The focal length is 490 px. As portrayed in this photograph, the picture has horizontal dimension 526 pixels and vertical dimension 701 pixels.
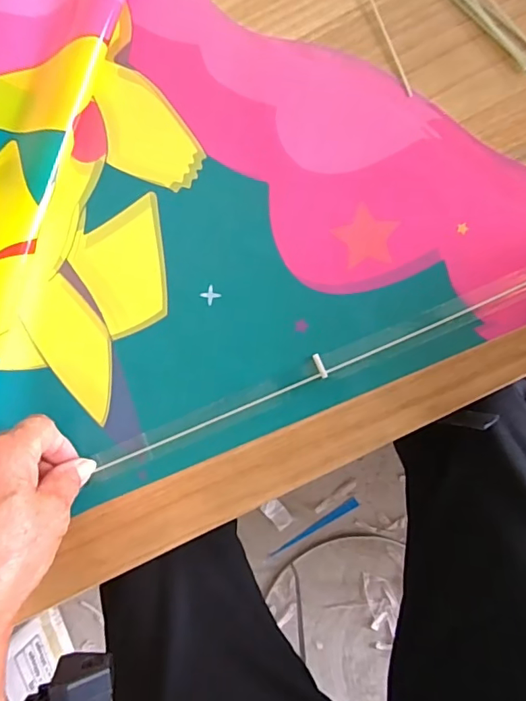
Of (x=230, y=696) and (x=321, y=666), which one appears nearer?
(x=230, y=696)

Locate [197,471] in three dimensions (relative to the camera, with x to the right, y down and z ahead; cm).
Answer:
(-4.3, 8.1, 32.4)

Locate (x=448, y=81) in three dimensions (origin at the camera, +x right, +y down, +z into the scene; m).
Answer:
(0.130, -0.189, 0.342)

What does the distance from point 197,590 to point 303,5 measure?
430 mm

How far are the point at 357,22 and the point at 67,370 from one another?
1.051 ft

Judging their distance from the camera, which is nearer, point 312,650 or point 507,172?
point 507,172

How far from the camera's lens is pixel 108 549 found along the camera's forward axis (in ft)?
1.063

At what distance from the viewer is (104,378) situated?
333mm

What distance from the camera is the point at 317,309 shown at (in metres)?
0.329

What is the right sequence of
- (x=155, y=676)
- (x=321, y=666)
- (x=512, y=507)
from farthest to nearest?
(x=321, y=666) → (x=512, y=507) → (x=155, y=676)

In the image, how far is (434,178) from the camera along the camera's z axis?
33.3cm

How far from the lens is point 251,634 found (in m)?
0.354

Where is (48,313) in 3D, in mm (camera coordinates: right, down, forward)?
(-149, -26, 338)

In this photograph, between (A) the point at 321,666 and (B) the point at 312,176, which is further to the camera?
(A) the point at 321,666

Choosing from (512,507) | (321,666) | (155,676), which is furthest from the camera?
(321,666)

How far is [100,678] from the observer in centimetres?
24.9

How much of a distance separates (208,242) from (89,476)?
6.94 inches

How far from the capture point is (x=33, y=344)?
332 mm

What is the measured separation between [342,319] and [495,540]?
0.635ft

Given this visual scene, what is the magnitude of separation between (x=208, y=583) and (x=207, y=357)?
0.169m

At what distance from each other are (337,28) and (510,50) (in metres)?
0.123

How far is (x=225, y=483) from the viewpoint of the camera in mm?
322

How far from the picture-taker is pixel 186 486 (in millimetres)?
323
